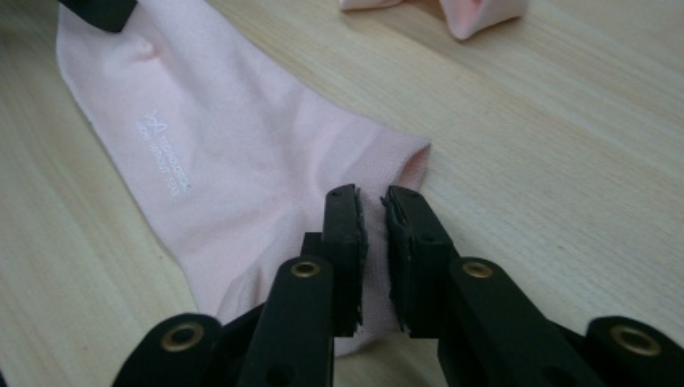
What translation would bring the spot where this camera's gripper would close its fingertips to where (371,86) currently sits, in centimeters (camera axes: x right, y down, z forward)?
(0.3, -4.9, 2.6)

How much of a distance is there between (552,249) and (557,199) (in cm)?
1.7

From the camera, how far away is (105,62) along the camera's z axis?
6.09 inches

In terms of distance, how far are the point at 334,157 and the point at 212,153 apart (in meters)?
0.038

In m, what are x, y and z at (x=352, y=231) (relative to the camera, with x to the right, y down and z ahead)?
(0.002, 0.008, 0.074)

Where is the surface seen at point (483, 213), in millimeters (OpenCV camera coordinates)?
(46, 7, 113)

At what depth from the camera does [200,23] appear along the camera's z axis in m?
0.126

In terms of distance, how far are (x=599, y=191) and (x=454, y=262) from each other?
0.240 ft

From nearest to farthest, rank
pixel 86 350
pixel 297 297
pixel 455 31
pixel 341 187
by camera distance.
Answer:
pixel 297 297 < pixel 341 187 < pixel 86 350 < pixel 455 31

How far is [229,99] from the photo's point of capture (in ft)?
0.362

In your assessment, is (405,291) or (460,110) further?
(460,110)

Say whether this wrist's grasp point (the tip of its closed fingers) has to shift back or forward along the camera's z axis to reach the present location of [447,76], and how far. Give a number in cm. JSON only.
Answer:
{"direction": "forward", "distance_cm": 2.4}

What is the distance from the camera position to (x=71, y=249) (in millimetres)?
129

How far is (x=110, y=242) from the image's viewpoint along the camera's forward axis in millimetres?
128

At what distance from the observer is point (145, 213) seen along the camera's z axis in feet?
0.386

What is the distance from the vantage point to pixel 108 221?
13.1 cm

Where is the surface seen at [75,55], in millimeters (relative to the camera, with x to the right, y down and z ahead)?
(-123, -63, 160)

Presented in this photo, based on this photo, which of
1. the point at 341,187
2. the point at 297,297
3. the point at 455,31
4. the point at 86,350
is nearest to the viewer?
the point at 297,297

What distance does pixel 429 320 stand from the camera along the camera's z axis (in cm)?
7.2

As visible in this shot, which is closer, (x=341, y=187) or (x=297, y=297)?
(x=297, y=297)

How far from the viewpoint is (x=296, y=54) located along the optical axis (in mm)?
151

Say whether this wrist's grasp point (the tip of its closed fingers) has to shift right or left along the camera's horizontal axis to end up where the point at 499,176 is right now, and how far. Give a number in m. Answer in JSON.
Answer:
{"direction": "right", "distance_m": 0.044}

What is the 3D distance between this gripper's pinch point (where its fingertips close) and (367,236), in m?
0.027

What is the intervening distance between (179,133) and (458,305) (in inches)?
4.13

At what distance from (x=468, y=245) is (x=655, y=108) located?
8.2cm

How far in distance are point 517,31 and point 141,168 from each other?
0.498ft

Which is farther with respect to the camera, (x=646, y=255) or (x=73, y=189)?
(x=73, y=189)
